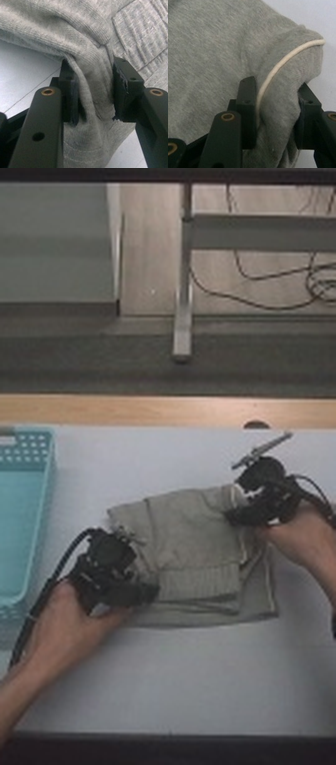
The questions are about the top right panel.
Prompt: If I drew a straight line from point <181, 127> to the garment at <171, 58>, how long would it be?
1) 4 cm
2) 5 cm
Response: 2) 5 cm

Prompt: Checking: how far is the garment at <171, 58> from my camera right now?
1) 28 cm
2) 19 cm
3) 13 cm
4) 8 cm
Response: 3) 13 cm

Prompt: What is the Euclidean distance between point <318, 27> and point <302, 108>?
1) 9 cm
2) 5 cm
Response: 1) 9 cm

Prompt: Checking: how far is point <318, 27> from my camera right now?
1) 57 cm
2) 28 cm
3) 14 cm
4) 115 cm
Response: 3) 14 cm

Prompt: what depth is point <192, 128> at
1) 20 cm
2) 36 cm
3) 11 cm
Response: 3) 11 cm

